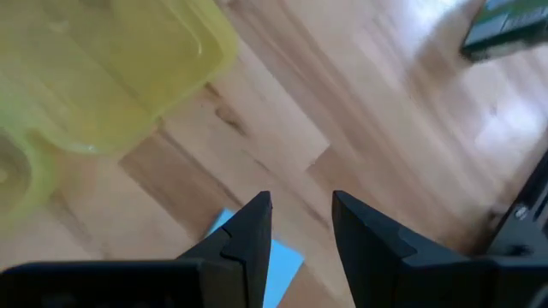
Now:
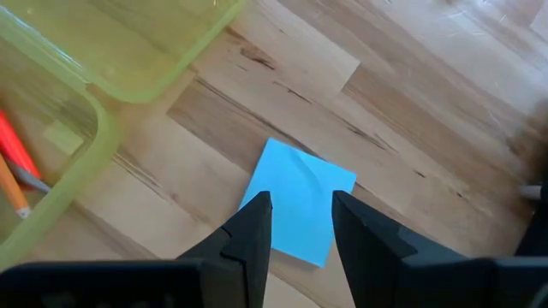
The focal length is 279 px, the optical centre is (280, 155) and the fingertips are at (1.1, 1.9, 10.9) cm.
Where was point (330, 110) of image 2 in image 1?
[292, 189]
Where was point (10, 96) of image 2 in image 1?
out of view
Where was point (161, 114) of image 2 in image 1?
[113, 164]
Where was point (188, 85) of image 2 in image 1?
[149, 135]
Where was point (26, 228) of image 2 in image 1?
out of view
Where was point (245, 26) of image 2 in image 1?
[226, 85]
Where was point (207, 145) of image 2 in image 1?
[156, 202]
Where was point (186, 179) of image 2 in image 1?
[123, 233]
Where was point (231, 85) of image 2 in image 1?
[197, 145]
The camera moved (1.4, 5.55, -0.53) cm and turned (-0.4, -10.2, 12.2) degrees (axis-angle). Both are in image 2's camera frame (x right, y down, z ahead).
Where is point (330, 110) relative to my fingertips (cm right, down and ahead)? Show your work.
Same point in image 1: (292, 189)
Lens distortion: small
Without the rotation = (292, 189) rotated by (0.4, 10.2, -12.2) degrees = (349, 179)
Disparity in y = 179 - 110 = 69 px
Pixels from centre = 179 - 155 = 24 px
Depth = (focal length × move down - pixels from centre × move ahead) / disparity = (279 × 5.55 - 24 × (-0.53)) / 69 = (1548.45 - (-12.72)) / 69 = 1561.17 / 69 = 22.6 cm
Right of the camera = (x - centre x) × depth / focal length = (330 - 280) × 22.6 / 279 = 4.1 cm
Down from the camera = (y - centre y) × depth / focal length = (110 - 155) × 22.6 / 279 = -3.6 cm
From the fingertips = (right, down, depth) - fingertips = (4.1, -3.6, 22.6) - (1.1, 1.9, 10.9) = (3.0, -5.5, 11.7) cm
Between the fingers? no
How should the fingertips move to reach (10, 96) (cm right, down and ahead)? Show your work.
Same point in image 1: out of view, so can't triangulate
Estimated depth ≈ 20.1 cm
Right of the camera ≈ -19.7 cm
Down from the camera ≈ -4.3 cm
From the fingertips = (right, down, depth) - fingertips = (-19.7, -4.3, 20.1) - (1.1, 1.9, 10.9) = (-20.8, -6.2, 9.2) cm
Between the fingers? no
